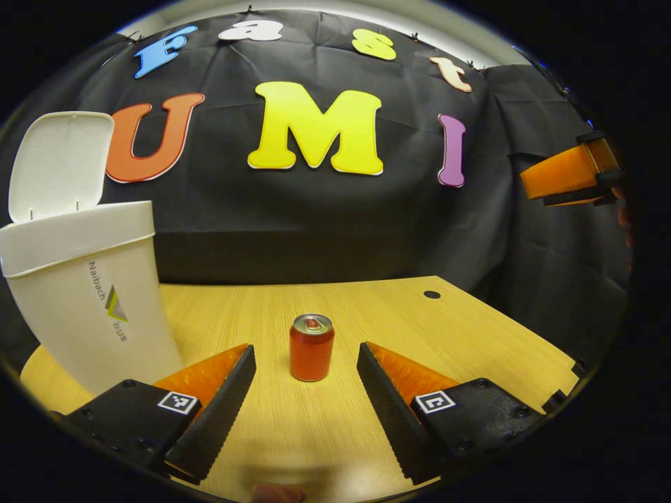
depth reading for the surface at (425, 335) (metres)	0.415
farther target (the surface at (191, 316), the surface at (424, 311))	surface at (424, 311)
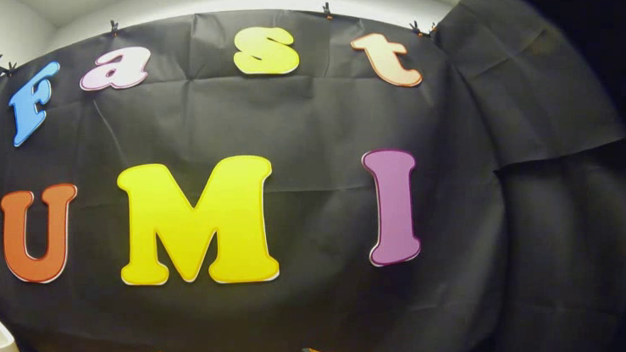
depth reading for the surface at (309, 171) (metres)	0.615
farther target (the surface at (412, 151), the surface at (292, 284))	surface at (412, 151)
